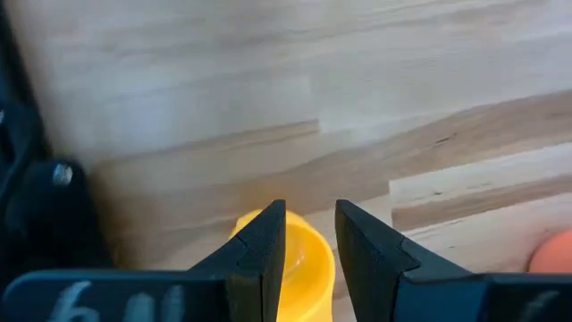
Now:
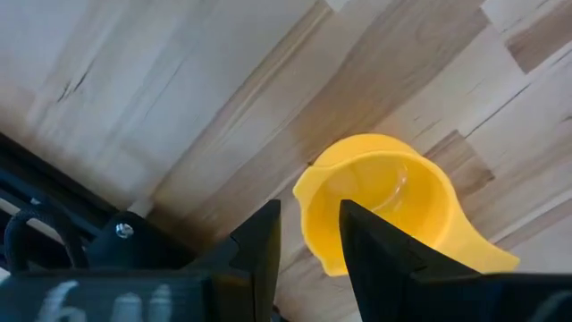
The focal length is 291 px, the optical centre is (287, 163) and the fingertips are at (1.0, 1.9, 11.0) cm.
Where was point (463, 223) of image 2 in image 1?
[328, 306]
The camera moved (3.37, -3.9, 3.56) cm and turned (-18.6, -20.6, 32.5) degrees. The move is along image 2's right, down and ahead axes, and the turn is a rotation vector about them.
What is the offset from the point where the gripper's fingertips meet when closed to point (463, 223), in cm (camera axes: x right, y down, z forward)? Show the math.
Same point in image 1: (328, 306)
Lens distortion: small
Corrected for the turn = (328, 306) rotated by (18.6, 20.6, -32.5) degrees = (485, 142)
Parallax in y = 142 − 223 = -81 px
Pixels from centre = 142 − 163 = -21 px
Depth = (focal length × move down − pixels from centre × move ahead) ÷ parallax = (291 × (-3.9) − (-21) × 3.56) ÷ (-81) = (-1134.9 − (-74.76)) ÷ (-81) = -1060.14 ÷ (-81) = 13.1 cm
Right of the camera = (x − centre x) × depth ÷ focal length = (463 − 287) × 13.1 ÷ 291 = 7.9 cm
Down from the camera = (y − centre y) × depth ÷ focal length = (223 − 163) × 13.1 ÷ 291 = 2.7 cm
Offset = (right, down, depth) − fingertips = (7.9, 2.7, 13.1) − (1.0, 1.9, 11.0) = (6.9, 0.8, 2.1) cm
Between the fingers? no
